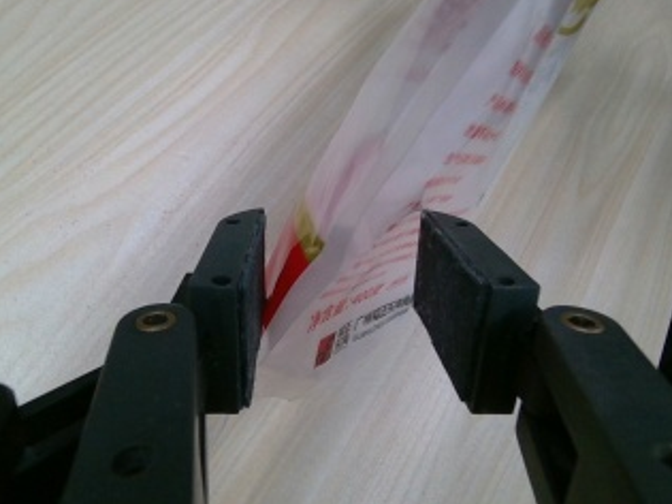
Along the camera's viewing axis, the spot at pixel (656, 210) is 26.9 cm out.
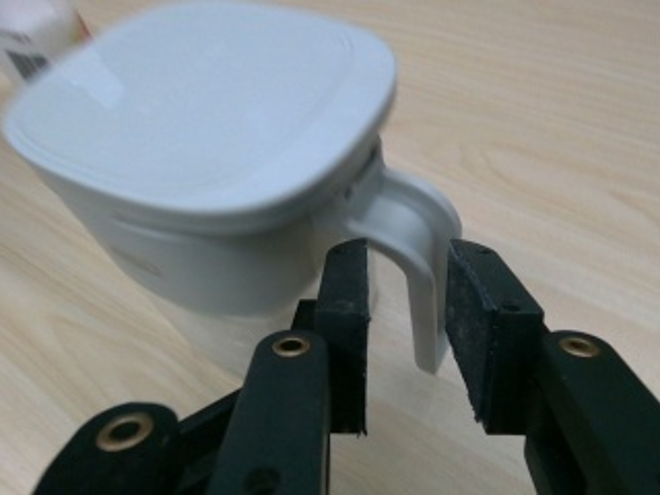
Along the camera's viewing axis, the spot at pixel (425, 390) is 17.4 cm out.
